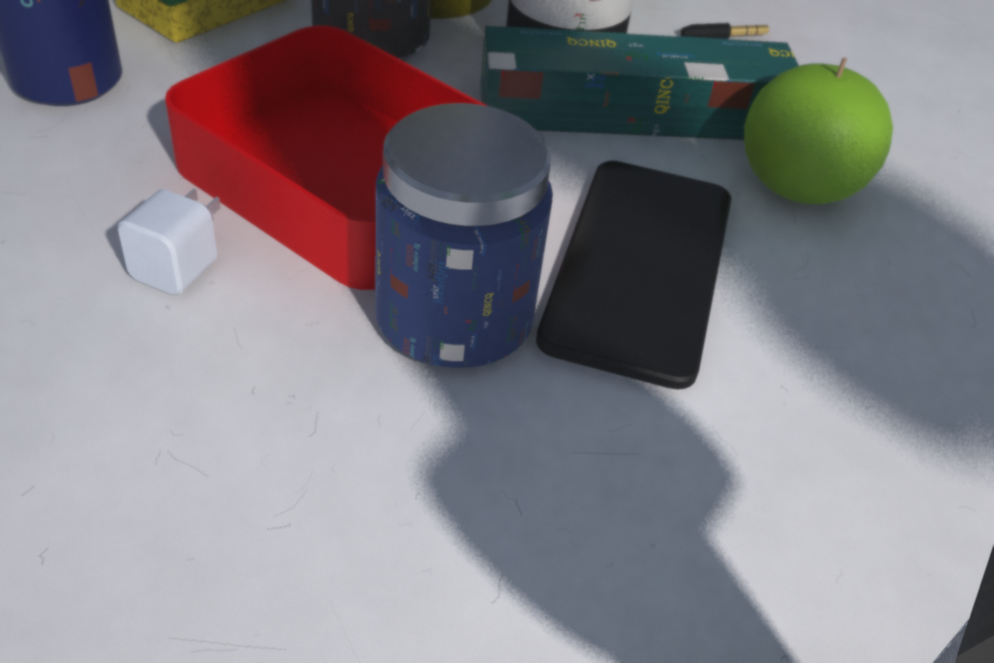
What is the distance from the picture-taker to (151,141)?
542mm

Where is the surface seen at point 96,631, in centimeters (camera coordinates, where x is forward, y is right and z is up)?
(34.2, -13.7, -10.3)

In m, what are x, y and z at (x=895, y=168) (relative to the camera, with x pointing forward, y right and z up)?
(0.588, 0.234, 0.096)

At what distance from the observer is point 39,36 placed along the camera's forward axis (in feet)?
1.710

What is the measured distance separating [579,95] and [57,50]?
0.924ft

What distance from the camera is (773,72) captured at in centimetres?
57.4

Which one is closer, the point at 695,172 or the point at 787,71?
the point at 787,71

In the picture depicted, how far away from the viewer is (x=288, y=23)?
2.115 ft

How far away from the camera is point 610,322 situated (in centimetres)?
46.1

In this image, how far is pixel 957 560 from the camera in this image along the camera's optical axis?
0.394m

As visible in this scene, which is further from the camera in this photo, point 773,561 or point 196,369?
point 196,369

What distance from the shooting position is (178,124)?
49.6cm

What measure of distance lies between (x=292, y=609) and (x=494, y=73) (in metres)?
0.321

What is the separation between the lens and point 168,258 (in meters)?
0.442

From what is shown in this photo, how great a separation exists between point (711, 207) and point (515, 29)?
16.0 cm

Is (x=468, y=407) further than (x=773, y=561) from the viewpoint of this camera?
Yes

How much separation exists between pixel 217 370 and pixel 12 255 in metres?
0.125
